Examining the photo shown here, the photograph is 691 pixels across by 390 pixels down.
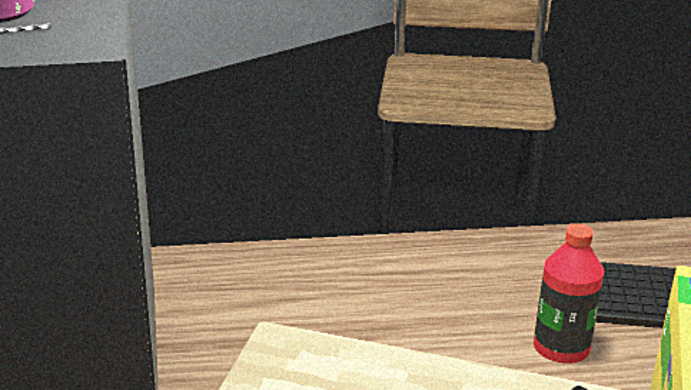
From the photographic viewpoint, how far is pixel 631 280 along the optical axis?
138.2 cm

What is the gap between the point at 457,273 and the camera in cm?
141.7

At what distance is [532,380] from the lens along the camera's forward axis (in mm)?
1216

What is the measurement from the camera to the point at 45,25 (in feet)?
3.066

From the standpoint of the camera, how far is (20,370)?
3.287 ft

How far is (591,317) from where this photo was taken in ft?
4.021
